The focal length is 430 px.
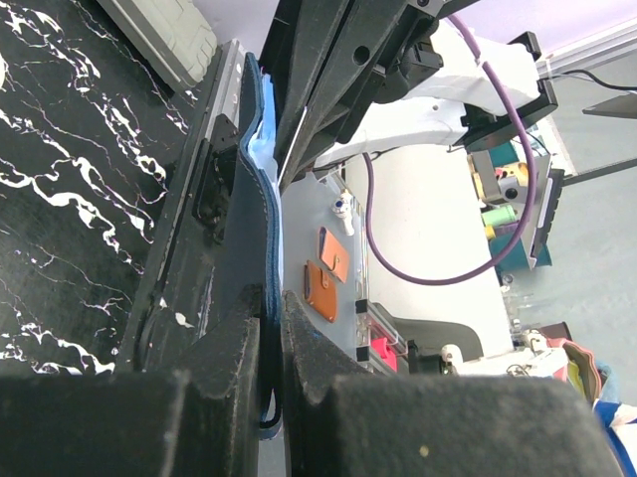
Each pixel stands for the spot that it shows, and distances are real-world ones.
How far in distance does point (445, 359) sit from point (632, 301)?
1881 millimetres

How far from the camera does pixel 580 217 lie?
270.7 centimetres

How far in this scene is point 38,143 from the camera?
0.35m

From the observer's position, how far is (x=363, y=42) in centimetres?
21.5

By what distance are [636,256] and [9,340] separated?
295.6 centimetres

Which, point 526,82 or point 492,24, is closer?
point 526,82

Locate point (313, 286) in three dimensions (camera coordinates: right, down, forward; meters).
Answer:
(-0.011, 0.083, 0.740)

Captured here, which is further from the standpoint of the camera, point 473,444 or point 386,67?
point 386,67

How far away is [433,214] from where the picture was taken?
9.433 ft

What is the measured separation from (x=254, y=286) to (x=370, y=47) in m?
0.14

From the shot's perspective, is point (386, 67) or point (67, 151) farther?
point (67, 151)

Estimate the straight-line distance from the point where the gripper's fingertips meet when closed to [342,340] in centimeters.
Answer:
70.7

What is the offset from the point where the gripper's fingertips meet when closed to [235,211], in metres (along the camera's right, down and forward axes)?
(-0.013, -0.029, 0.007)

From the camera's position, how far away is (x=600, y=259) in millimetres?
2559

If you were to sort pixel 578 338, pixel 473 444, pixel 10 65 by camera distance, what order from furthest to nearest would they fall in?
pixel 578 338 → pixel 10 65 → pixel 473 444

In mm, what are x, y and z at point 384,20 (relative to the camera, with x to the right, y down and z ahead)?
(32, -106, 214)

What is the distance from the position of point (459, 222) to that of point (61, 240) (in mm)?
2670

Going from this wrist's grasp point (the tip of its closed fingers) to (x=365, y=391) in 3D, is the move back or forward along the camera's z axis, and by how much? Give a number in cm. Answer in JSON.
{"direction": "back", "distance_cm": 11.5}

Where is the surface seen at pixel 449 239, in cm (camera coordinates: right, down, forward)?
(79.7, 1.0, 273.7)

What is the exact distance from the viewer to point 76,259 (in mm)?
357

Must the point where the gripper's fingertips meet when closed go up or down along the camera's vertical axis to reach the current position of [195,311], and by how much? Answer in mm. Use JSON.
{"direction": "down", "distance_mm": 65}

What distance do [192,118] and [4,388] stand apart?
591mm

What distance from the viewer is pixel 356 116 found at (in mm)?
263

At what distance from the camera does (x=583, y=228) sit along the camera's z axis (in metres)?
2.67

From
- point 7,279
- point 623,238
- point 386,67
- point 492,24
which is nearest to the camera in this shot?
point 386,67

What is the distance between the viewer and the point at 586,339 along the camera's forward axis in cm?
239.3

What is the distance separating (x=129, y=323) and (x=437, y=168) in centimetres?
289.1
